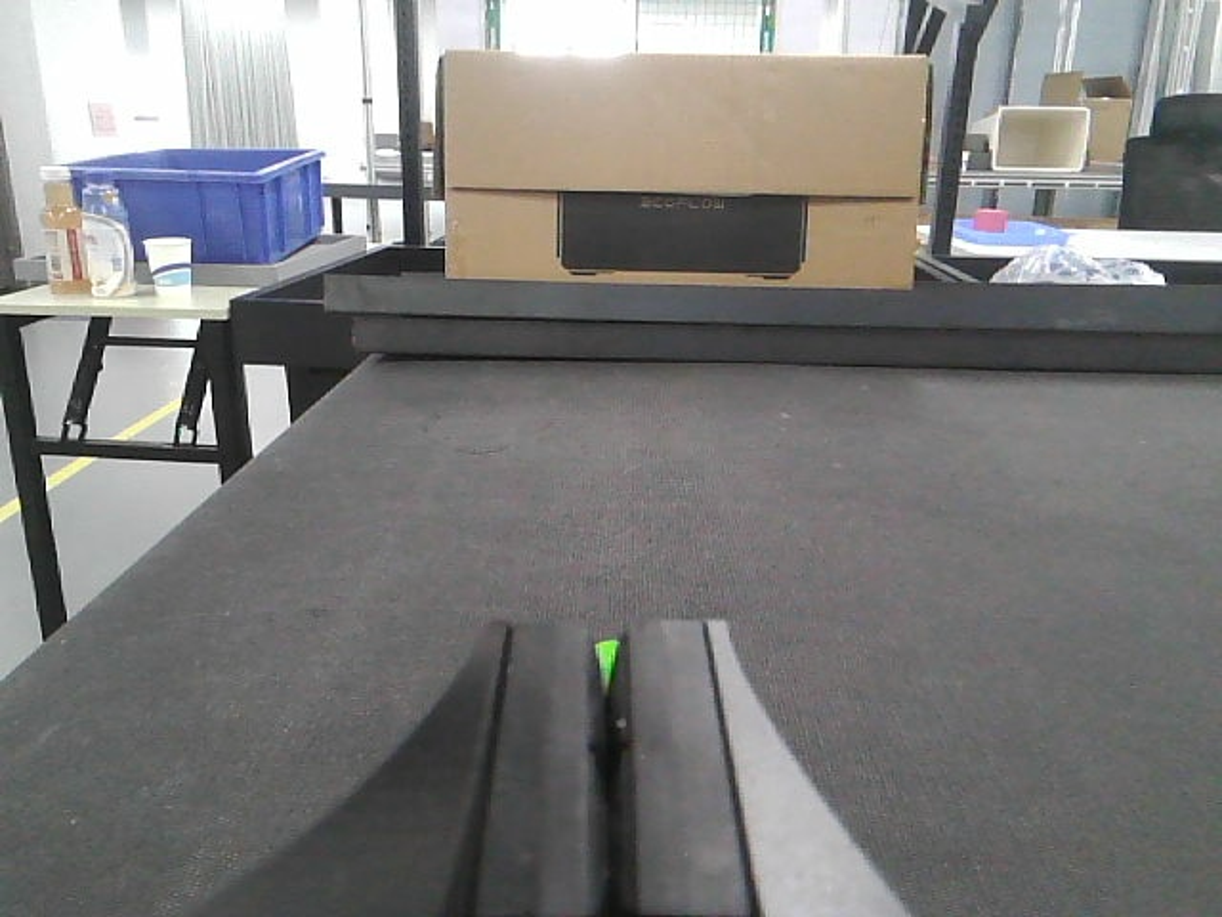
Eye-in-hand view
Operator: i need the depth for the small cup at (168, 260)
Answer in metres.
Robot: 1.665 metres
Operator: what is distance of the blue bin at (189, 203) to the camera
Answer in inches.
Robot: 65.3 inches
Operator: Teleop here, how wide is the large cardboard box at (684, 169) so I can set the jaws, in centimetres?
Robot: 22.1 centimetres
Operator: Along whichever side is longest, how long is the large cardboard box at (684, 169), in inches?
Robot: 19.2 inches
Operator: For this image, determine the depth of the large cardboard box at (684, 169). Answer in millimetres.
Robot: 930 millimetres
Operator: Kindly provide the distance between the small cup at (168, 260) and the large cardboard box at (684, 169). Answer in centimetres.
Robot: 110.9 centimetres
